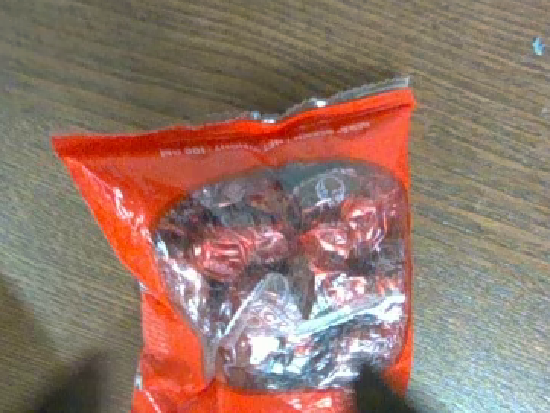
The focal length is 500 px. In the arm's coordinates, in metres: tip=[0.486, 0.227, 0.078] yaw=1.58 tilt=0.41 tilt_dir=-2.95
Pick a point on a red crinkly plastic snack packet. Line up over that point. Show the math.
Red crinkly plastic snack packet: pixel (250, 206)
Spot straight below the gripper: (226, 360)
Error right in the image ≈ 0.005 m
Error up in the image ≈ 0.032 m
Image right, in the arm's axes = (cos(yaw), sin(yaw)) = (cos(1.58), sin(1.58)) = (-0.009, 1.000)
Image up, in the arm's axes = (-sin(yaw), cos(yaw)) = (-1.000, -0.009)
Move = error right × image right + error up × image up = 0.005 × (-0.009, 1.000) + 0.032 × (-1.000, -0.009) = (-0.032, 0.005) m
Target = tip + move = (0.486, 0.227) + (-0.032, 0.005) = (0.454, 0.232) m
Length of the move = √((-0.032)² + 0.005²) = 0.032 m
Lined up already (within 0.02 m)? 0.032 ≥ 0.02, so no
